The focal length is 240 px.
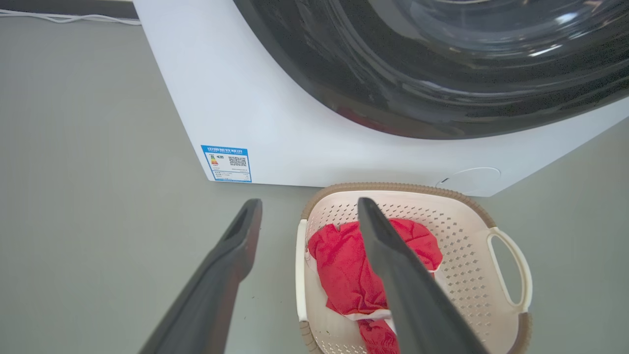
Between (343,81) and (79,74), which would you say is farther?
(79,74)

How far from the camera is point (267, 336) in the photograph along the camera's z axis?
354 millimetres

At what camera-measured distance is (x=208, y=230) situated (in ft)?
1.381

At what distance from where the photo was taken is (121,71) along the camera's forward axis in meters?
0.574

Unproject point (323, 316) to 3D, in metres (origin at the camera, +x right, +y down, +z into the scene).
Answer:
(0.018, 0.220, 0.358)

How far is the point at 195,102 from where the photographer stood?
289 mm

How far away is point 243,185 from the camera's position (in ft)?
1.542

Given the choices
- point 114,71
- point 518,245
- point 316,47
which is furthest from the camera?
point 114,71

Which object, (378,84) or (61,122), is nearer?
(378,84)

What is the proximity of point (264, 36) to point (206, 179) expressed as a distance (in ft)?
1.136

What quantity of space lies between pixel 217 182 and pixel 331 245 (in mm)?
249

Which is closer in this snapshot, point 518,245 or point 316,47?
point 316,47

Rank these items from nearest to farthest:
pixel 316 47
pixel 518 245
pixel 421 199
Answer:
pixel 316 47, pixel 421 199, pixel 518 245

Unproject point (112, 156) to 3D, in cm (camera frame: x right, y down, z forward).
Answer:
(-39.6, -2.8, 46.8)

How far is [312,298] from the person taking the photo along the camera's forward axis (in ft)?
1.180

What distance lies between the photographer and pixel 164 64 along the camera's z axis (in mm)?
242

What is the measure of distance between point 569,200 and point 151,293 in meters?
0.891

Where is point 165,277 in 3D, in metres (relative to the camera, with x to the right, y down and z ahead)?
(-0.233, 0.171, 0.377)

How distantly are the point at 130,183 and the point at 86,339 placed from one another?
252mm

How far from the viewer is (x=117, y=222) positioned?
0.411 m

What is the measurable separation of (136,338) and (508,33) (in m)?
0.592

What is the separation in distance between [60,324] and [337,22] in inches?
21.42

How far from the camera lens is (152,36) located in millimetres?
215
